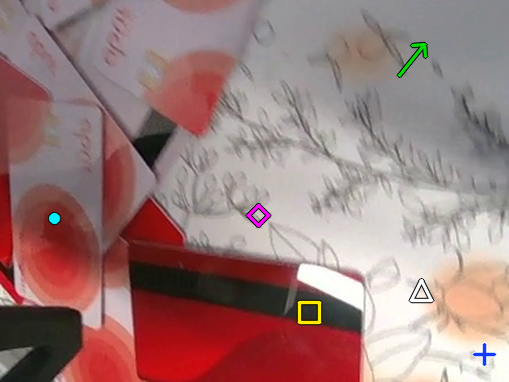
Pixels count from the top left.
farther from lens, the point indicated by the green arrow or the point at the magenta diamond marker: the point at the magenta diamond marker
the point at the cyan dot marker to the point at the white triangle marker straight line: 14.1 cm
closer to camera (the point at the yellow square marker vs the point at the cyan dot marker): the point at the yellow square marker
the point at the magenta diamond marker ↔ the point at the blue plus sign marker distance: 7.0 cm
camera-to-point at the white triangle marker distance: 15.9 cm
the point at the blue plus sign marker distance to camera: 15.3 cm
